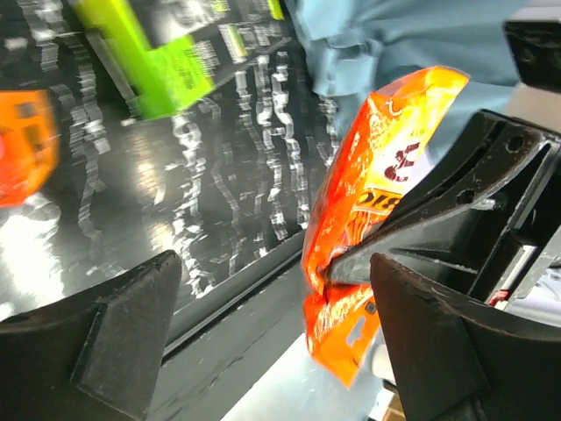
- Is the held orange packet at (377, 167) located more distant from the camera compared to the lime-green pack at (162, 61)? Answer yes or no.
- no
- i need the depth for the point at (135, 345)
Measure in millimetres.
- 99 mm
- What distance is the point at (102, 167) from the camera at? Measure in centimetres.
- 28.8 cm
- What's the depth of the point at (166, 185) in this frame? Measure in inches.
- 13.3 in
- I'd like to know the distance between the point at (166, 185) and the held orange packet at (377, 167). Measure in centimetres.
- 24.8 cm
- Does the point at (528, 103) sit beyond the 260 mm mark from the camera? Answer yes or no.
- no
